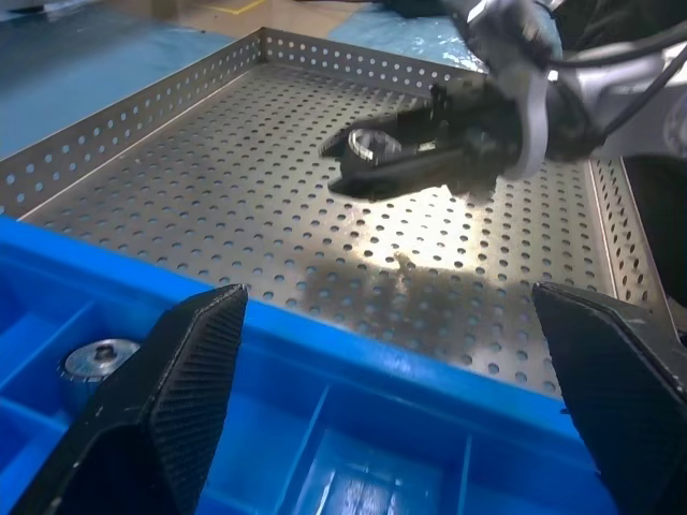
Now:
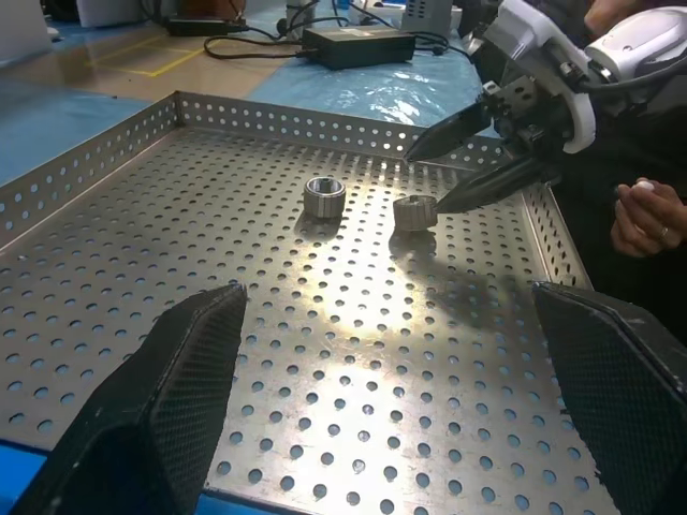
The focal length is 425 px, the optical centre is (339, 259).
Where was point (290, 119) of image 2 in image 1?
[366, 60]
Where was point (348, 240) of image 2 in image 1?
hidden
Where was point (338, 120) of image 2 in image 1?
[412, 64]
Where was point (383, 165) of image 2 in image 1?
hidden
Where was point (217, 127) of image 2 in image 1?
[297, 64]
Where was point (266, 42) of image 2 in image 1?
out of view
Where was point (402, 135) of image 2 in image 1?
hidden
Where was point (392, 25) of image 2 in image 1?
out of view
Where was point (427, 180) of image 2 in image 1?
hidden
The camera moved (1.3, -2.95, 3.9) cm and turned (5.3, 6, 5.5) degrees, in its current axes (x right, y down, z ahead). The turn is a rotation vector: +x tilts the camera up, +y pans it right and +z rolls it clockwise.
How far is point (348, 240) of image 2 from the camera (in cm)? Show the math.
In image 1: hidden, so can't triangulate
Depth by eye ~ 33.9 cm
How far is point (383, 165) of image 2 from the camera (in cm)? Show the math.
In image 1: hidden, so can't triangulate
Depth by eye ~ 45.4 cm
